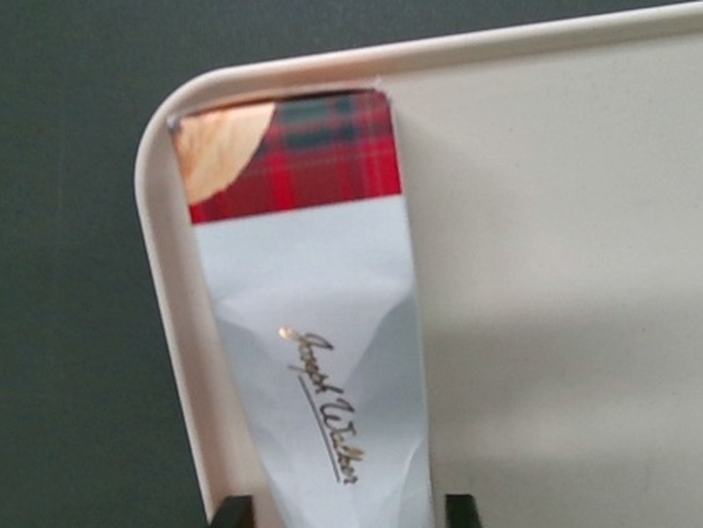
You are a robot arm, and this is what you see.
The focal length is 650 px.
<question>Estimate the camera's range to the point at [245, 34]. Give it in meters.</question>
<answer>Estimated at 0.181 m.</answer>
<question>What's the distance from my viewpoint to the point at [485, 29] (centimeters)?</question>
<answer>Close to 17.3 cm.</answer>
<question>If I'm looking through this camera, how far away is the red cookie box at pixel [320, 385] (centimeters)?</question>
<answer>It's 12.9 cm away.</answer>
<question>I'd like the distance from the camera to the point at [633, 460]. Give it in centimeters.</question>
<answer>The camera is 19.0 cm from the point at [633, 460].</answer>
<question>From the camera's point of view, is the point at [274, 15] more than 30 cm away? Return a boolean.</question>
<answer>False</answer>
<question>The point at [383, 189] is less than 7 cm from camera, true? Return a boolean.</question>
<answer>False</answer>
